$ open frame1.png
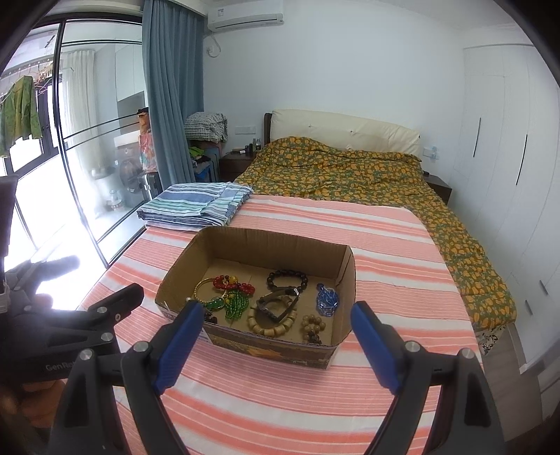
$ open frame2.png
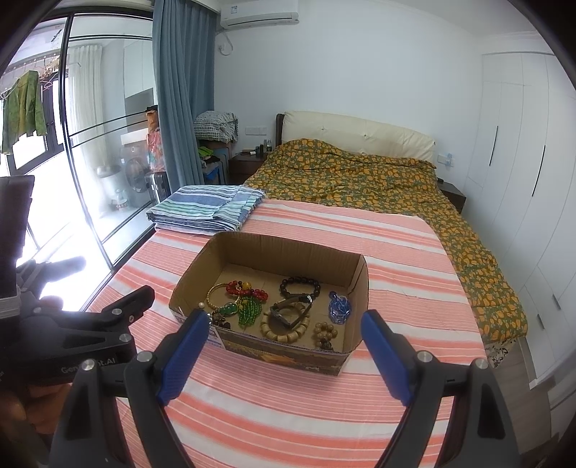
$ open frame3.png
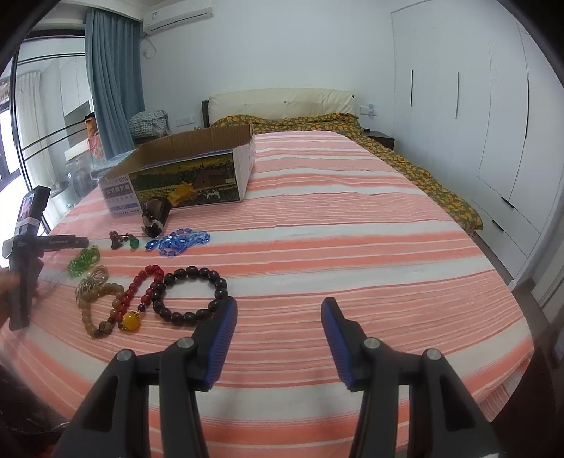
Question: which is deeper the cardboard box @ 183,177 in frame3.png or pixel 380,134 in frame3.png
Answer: Pixel 380,134 in frame3.png.

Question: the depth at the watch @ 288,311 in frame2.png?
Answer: About 0.387 m.

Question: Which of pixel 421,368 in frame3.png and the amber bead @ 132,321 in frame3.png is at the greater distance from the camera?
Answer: The amber bead @ 132,321 in frame3.png.

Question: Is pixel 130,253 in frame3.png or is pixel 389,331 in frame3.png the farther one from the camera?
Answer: Pixel 130,253 in frame3.png.

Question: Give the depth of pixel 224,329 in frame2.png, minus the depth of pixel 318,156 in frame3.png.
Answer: -0.211 m.

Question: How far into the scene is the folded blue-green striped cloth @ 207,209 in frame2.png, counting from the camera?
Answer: About 0.609 m.

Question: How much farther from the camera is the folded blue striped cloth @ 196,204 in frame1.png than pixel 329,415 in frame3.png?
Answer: 0.495 m.

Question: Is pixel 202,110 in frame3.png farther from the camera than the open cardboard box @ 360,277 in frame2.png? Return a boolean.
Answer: True

